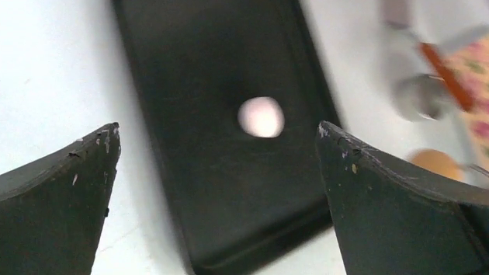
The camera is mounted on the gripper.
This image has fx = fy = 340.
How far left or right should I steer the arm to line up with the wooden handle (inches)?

Approximately 12.0 inches to the right.

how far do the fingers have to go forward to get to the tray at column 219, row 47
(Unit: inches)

8.4 inches from the fingertips.

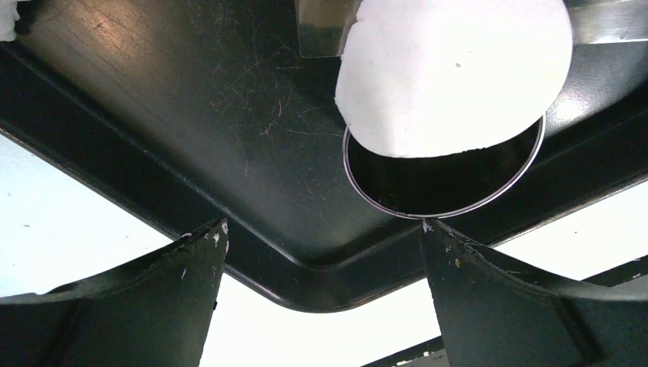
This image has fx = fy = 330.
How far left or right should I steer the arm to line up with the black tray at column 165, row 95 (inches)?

Approximately 2.7 inches to the left.

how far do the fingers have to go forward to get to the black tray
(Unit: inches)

1.5 inches from the fingertips.

